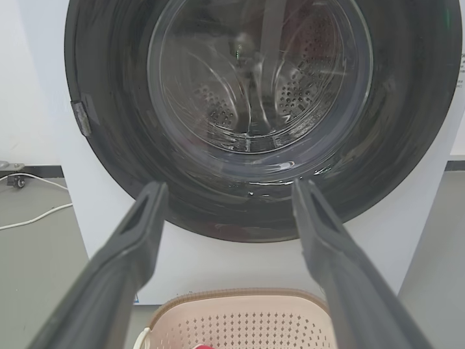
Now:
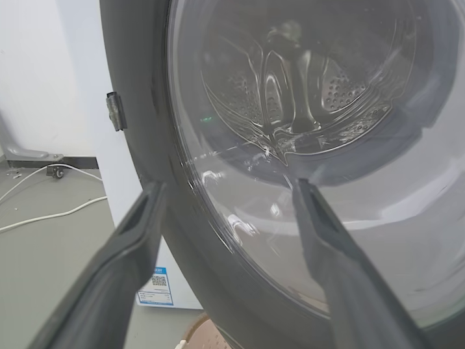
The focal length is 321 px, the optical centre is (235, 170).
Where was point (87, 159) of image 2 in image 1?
[51, 168]
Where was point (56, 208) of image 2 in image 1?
[18, 218]
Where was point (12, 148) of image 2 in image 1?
out of view
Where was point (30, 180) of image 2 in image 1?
out of view
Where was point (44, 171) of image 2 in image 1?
[4, 181]
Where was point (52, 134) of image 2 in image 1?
[12, 143]
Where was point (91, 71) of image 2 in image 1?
[55, 81]
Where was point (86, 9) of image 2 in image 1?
[49, 25]
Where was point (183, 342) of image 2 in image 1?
[147, 329]
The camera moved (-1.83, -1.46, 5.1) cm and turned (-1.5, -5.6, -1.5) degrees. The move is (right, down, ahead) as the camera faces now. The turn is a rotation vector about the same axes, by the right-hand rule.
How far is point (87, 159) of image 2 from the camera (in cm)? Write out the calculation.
Match in image 1: (51, 168)
Lens distortion: small
With the camera's turn undone = (51, 168) rotated by (1.5, 5.6, 1.5) degrees = (91, 156)
Disparity in x = 91 - 87 = 4 px, too small to triangulate
Depth by eye ≈ 118.8 cm
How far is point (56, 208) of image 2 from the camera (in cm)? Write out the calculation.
Match in image 1: (18, 218)
Lens distortion: small
With the camera's turn undone = (18, 218) rotated by (1.5, 5.6, 1.5) degrees = (61, 202)
Disparity in y = 202 - 208 = -6 px, too small to triangulate
Depth by eye ≈ 99.3 cm
